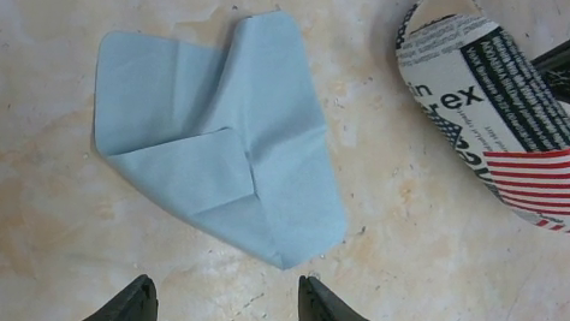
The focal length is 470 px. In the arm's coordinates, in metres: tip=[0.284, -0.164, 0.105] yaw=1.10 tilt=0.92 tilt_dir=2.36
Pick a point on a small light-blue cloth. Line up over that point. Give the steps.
Small light-blue cloth: pixel (214, 131)
Where the gripper would land: (162, 265)
Gap right in the image ≈ 0.026 m
Gap up in the image ≈ 0.068 m
Image right, in the arm's axes = (cos(yaw), sin(yaw)) = (cos(1.10), sin(1.10)) = (0.454, 0.891)
Image up, in the arm's axes = (-sin(yaw), cos(yaw)) = (-0.891, 0.454)
Move = gap right * image right + gap up * image up = 0.026 * (0.454, 0.891) + 0.068 * (-0.891, 0.454) = (-0.049, 0.054) m
New position = tip + move = (0.284, -0.164) + (-0.049, 0.054) = (0.235, -0.110) m
Length of the move = sqrt((-0.049)^2 + 0.054^2) = 0.073 m
Lined up already (within 0.02 m)? 0.073 >= 0.02, so no
